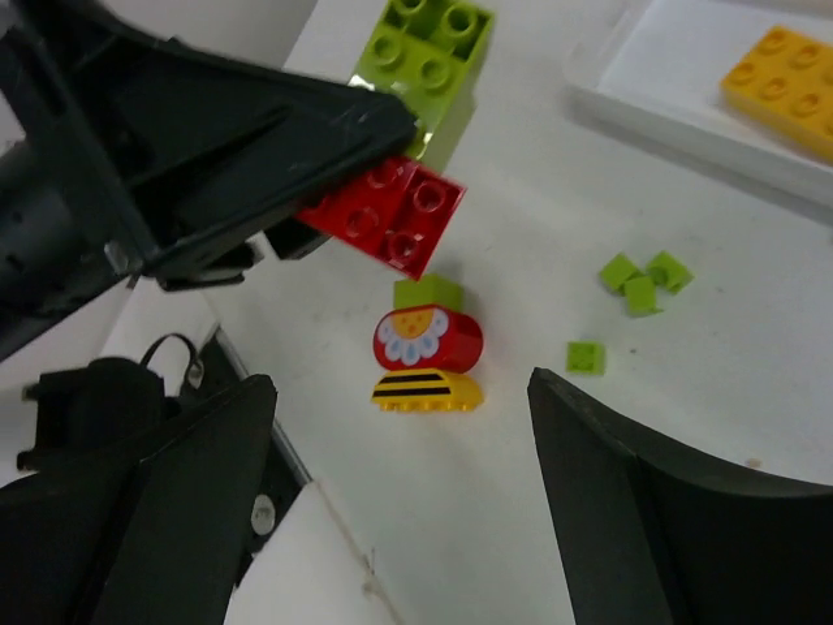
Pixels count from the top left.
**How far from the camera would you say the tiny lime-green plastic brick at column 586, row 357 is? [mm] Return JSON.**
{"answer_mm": 261}

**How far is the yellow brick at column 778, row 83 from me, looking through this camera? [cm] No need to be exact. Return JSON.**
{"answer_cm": 22}

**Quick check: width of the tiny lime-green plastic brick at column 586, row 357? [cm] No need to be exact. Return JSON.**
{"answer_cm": 2}

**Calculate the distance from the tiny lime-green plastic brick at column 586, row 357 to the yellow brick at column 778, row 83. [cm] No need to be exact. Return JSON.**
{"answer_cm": 15}

